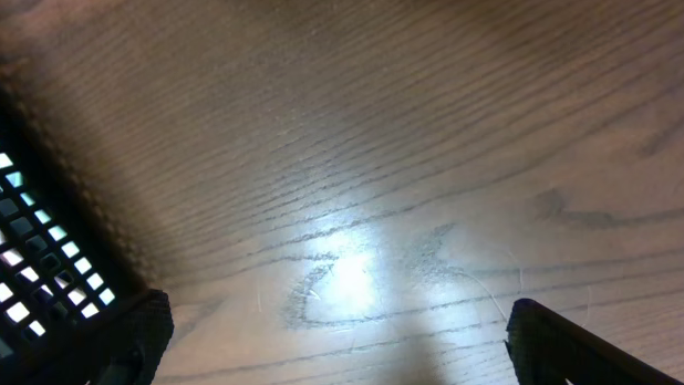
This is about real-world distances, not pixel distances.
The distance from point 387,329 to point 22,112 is 264 mm.
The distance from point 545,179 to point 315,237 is 132 mm.
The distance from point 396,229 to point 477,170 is 56 mm.
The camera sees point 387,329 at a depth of 239 mm.
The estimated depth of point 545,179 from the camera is 193 mm.
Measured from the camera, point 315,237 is 221 mm away.
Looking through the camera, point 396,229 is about 213 mm away.
